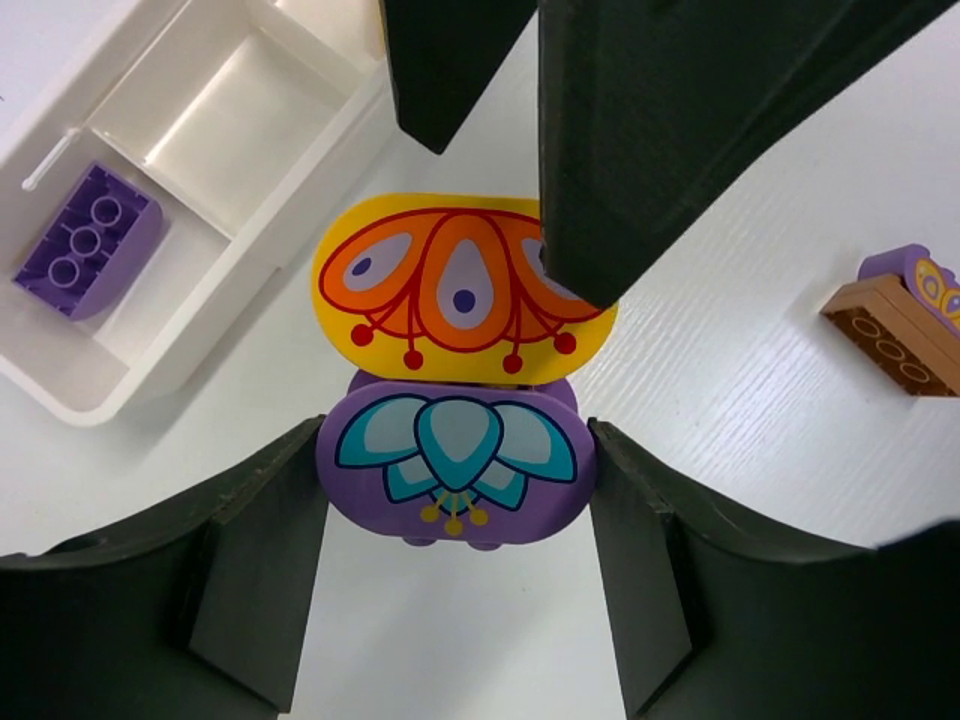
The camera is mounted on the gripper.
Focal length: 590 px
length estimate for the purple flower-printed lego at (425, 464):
62 mm
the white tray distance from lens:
278 mm
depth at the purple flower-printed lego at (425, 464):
130 mm
